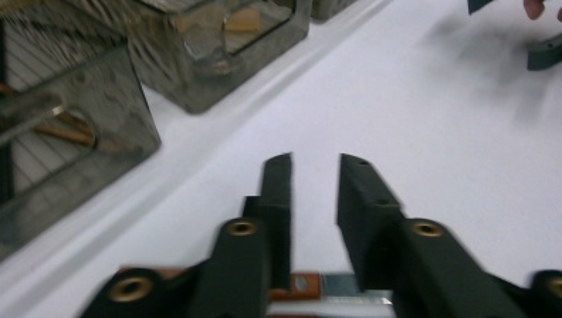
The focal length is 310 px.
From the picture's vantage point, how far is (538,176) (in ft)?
0.684

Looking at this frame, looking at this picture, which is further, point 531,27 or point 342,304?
point 531,27

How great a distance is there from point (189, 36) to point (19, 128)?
0.316 ft

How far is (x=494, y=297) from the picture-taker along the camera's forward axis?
0.163 feet

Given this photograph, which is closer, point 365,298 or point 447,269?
point 447,269

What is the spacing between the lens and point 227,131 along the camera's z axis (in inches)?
8.64

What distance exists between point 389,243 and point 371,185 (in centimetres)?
1.5

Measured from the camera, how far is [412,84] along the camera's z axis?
0.864ft

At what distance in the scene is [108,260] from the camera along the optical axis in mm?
161

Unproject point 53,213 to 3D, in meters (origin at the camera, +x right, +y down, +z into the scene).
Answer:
(-0.122, 0.029, 0.166)

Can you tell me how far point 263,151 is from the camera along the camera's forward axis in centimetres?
21.1

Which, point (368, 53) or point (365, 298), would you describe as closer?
point (365, 298)

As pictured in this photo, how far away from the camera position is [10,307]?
0.480ft

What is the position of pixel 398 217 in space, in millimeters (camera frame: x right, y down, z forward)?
(28, 14, 74)

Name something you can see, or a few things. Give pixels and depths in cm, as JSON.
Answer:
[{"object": "brown handle", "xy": [304, 284], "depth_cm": 14.9}]

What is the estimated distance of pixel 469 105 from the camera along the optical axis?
0.821ft

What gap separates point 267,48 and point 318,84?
0.166 feet
